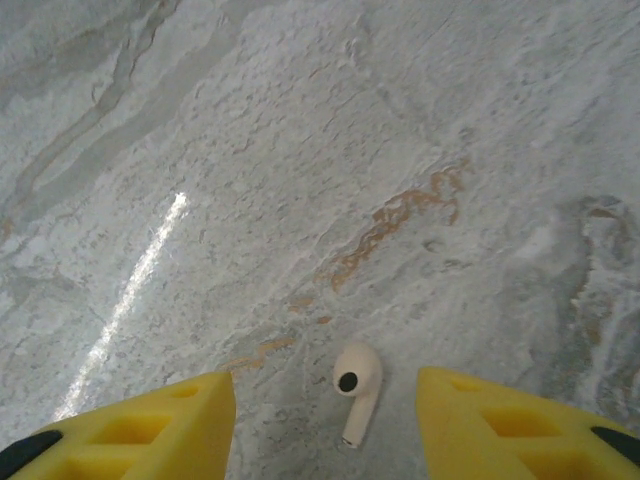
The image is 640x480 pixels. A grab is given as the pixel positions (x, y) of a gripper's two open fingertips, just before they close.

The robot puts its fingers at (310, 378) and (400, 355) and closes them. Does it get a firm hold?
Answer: Yes

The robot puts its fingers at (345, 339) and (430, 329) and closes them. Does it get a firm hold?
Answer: No

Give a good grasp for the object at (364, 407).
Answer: [[314, 384], [402, 374]]

